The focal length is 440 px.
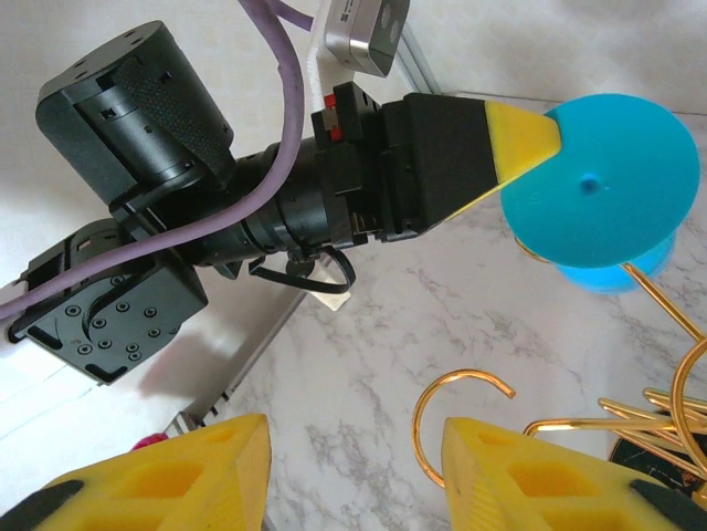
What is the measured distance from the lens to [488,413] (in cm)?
47.4

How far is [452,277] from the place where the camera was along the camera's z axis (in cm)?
58.7

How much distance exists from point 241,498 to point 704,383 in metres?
0.462

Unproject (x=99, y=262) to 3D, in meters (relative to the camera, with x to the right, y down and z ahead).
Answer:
(-0.123, -0.003, 0.209)

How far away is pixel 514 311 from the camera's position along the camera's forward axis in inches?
20.31

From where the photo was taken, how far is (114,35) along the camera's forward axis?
495mm

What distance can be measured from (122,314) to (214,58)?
479 mm

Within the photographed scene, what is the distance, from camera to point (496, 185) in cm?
18.5

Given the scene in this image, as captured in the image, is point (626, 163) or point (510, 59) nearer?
point (626, 163)

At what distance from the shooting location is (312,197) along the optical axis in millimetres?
209

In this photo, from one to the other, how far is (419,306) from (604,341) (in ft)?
0.740

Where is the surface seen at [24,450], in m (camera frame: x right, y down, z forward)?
(-0.461, 0.255, 0.605)

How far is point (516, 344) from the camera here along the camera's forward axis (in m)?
0.495

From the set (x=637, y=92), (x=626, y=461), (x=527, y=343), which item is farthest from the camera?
(x=637, y=92)

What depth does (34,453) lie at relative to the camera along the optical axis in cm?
61.6

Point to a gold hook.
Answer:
(417, 419)

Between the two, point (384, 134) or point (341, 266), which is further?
point (341, 266)

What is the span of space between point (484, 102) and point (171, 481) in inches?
6.89
